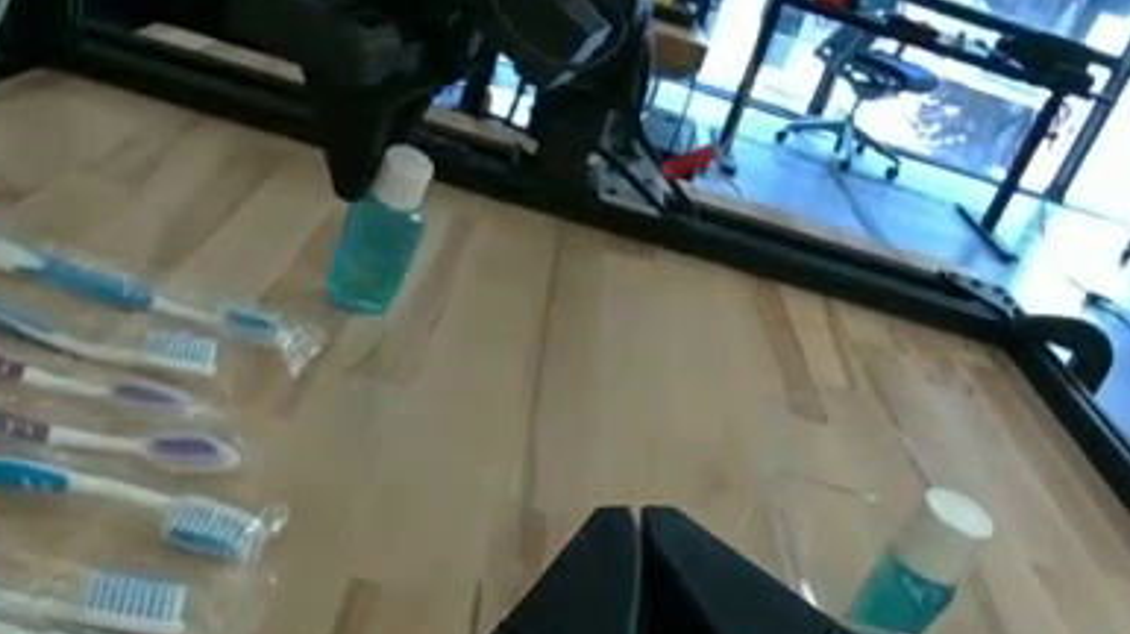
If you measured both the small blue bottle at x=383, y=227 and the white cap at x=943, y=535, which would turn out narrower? the white cap
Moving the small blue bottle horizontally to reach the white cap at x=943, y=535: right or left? right
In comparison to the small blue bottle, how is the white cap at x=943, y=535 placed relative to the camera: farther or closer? closer
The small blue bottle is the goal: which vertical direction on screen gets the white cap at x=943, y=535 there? up
